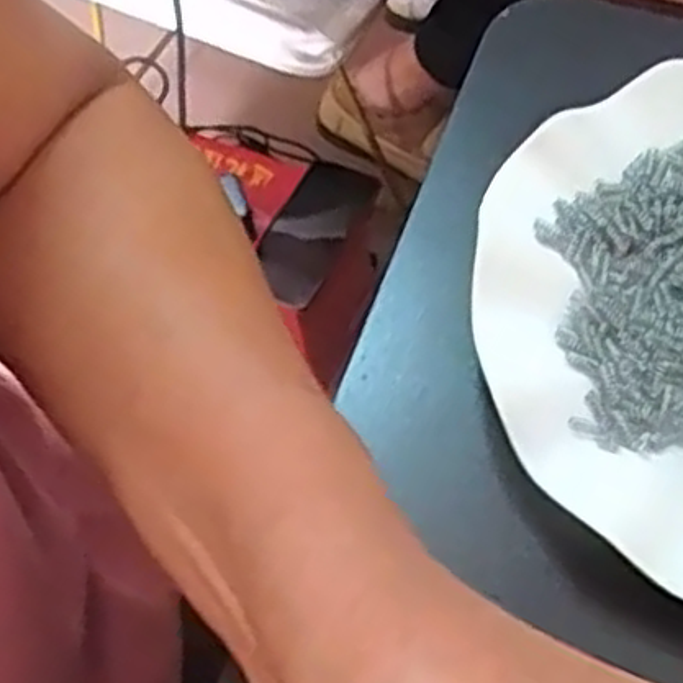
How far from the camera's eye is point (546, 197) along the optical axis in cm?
31.6

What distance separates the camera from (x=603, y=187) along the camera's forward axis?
0.317 m

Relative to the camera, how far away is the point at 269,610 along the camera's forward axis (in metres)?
0.205

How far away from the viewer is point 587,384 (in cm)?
29.0

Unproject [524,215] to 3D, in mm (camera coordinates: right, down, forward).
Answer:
(56, -39, 313)

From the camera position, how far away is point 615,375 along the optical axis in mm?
291

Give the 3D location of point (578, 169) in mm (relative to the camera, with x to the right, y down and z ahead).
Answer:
(75, -54, 319)

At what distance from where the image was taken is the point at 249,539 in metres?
0.213

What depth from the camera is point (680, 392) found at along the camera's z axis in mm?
292

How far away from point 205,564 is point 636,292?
150 millimetres

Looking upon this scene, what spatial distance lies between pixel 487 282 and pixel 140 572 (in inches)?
7.19

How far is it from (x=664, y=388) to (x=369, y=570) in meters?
0.134

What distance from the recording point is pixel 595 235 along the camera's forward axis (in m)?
0.312

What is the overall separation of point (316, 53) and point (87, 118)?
0.669m

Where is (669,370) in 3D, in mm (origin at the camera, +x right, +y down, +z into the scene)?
(95, 9, 293)

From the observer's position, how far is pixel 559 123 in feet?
1.065
